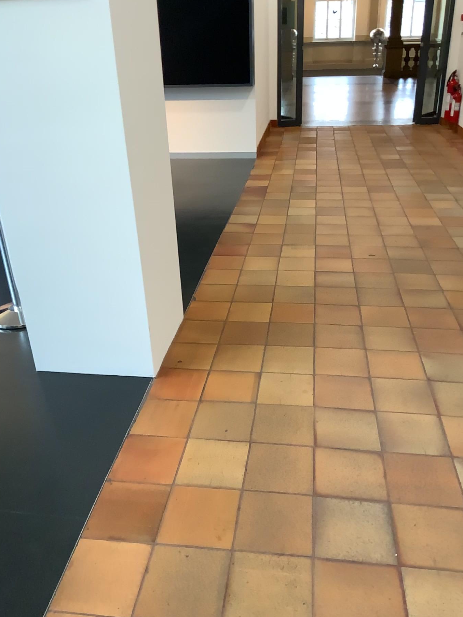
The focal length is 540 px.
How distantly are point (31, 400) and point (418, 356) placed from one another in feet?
5.98

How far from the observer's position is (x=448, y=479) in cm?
193

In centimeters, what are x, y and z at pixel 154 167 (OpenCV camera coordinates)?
(-35, -65, 249)

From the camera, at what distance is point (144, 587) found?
161 cm

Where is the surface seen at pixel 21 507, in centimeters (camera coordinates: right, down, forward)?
(-72, 69, 189)

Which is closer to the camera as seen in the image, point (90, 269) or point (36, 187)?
point (36, 187)

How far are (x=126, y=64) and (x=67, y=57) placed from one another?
0.21 m

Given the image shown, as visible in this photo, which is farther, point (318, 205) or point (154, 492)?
point (318, 205)

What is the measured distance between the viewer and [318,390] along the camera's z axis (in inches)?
95.9

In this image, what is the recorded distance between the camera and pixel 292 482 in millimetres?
1948

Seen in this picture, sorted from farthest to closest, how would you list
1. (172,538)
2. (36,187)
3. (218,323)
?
(218,323) > (36,187) > (172,538)

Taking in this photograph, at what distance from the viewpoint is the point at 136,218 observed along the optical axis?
2.23m

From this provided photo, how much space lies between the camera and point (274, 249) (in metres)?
4.01

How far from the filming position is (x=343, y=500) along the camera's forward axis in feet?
6.13

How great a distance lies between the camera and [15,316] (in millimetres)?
3141

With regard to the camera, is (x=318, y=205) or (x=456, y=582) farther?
(x=318, y=205)

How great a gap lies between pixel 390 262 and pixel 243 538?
249 centimetres

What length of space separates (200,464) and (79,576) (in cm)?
56

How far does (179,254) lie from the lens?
12.7 ft

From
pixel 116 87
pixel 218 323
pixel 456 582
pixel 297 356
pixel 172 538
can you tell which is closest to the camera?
pixel 456 582

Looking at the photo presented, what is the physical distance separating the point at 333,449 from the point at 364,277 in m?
1.67

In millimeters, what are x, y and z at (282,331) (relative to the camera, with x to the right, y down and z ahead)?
(274, 122, 2930)

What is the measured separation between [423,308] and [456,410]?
98 centimetres
